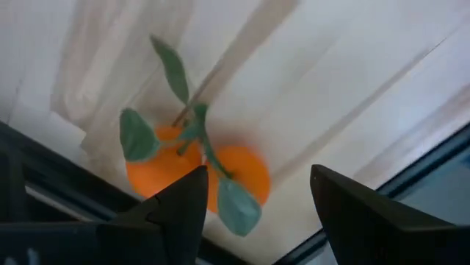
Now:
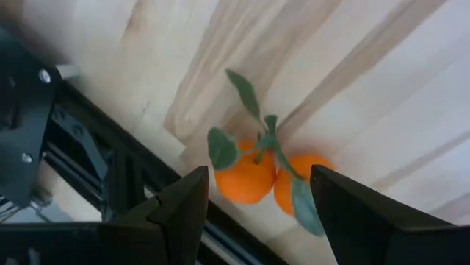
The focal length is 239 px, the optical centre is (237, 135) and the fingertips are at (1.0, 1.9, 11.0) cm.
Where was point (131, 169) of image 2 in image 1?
[6, 165]
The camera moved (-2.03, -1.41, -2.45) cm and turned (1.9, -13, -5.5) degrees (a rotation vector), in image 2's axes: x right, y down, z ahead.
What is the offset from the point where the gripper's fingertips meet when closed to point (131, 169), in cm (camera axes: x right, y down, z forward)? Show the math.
Same point in image 1: (6, 165)
Lens distortion: small
With the camera's turn undone = (6, 165) rotated by (-1.9, 13, 5.5) degrees = (91, 151)
Disparity in x = 91 - 131 = -40 px
Pixels from centre = 91 - 237 = -146 px
Depth = (focal length × move right - pixels from centre × move ahead) / disparity = (239 × (-2.03) - (-146) × (-2.45)) / (-40) = (-485.17 - 357.7) / (-40) = -842.87 / (-40) = 21.1 cm
Right of the camera = (x - centre x) × depth / focal length = (131 - 237) × 21.1 / 239 = -9.4 cm
Down from the camera = (y - centre y) × depth / focal length = (169 - 135) × 21.1 / 239 = 3.0 cm
Offset = (right, down, depth) - fingertips = (-9.4, 3.0, 21.1) - (1.0, 1.9, 11.0) = (-10.4, 1.1, 10.1) cm
Between the fingers? no
